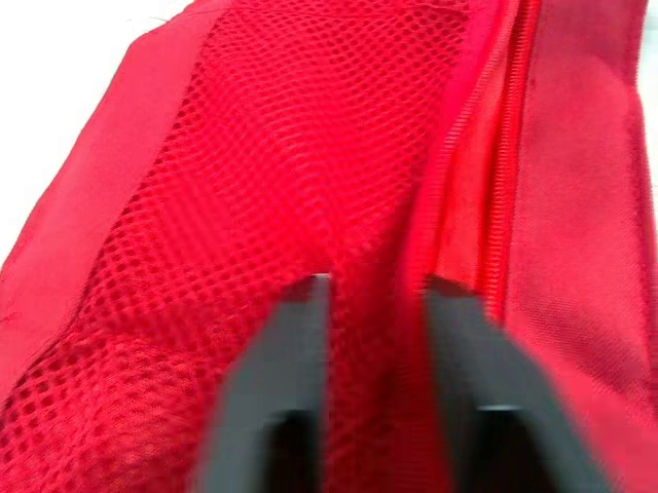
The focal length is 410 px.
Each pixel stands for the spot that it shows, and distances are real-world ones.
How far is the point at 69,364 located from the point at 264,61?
0.100m

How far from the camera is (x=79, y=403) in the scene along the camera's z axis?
0.087m

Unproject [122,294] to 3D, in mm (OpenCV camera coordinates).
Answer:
(-51, 12, 98)

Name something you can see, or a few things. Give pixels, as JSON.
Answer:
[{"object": "mesh", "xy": [374, 206]}]

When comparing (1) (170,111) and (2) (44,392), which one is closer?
(2) (44,392)

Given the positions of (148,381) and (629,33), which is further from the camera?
(629,33)

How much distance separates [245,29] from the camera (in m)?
0.135

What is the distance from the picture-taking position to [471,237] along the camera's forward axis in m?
0.104

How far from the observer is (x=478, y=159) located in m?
0.110

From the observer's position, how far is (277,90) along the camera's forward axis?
0.121m

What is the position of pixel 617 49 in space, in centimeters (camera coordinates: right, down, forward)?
(8.7, -6.0, 12.1)

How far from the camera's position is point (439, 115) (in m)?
0.114

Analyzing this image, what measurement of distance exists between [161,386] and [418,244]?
0.221 feet

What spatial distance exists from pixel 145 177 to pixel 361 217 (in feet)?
0.203

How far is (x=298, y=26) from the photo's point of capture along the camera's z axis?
0.134m

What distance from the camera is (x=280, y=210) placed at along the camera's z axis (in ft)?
0.348

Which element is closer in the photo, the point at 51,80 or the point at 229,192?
the point at 229,192

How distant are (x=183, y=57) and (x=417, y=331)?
113mm
